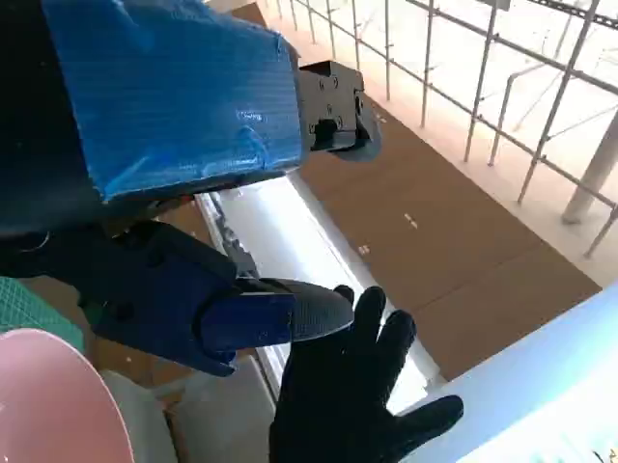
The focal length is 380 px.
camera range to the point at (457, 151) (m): 2.96
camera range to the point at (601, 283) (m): 2.07
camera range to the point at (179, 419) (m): 1.48
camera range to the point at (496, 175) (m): 2.71
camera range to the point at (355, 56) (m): 3.79
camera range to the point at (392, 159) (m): 2.85
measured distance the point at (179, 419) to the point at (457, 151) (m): 2.63
